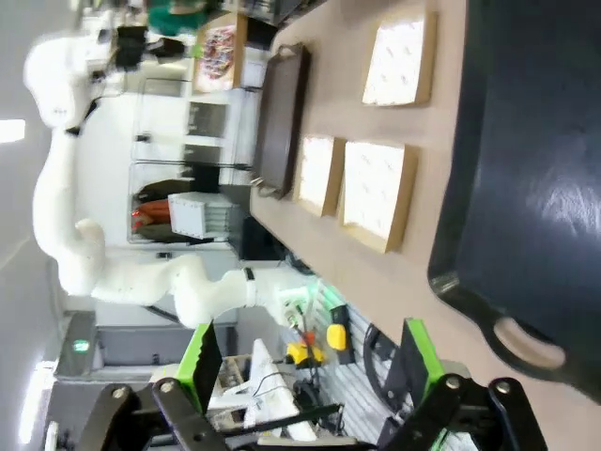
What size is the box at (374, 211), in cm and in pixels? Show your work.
True span ≈ 14.8 cm
Endpoints: (370, 247), (382, 145)
Apparent span = √((382 - 370)² + (247 - 145)²) = 103 px
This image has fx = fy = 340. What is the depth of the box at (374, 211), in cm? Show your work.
Depth = focal length × true span / apparent span = 340 × 14.8 / 103 = 48.9 cm
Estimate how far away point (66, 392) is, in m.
2.613
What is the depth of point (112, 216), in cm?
378.2
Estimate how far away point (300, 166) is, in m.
0.745
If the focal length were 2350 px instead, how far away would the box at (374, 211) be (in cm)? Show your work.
Depth = focal length × true span / apparent span = 2350 × 14.8 / 103 = 337.7 cm
